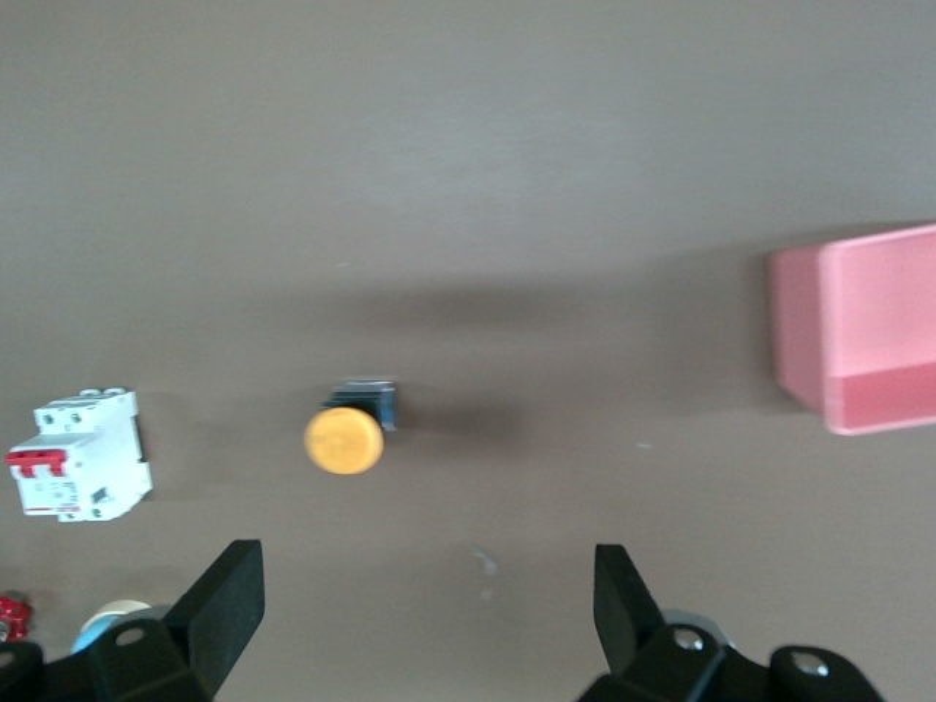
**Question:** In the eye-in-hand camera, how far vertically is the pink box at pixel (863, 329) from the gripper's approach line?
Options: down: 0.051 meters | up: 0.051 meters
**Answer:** up: 0.051 meters

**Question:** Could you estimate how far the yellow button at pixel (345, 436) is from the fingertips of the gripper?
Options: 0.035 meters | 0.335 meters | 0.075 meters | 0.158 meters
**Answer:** 0.158 meters

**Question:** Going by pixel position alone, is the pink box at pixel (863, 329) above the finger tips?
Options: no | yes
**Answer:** yes

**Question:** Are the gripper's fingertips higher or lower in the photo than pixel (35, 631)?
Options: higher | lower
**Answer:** higher

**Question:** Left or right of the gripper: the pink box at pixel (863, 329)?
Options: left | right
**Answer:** right

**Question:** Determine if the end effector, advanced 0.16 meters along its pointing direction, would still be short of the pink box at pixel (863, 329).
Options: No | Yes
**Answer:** Yes

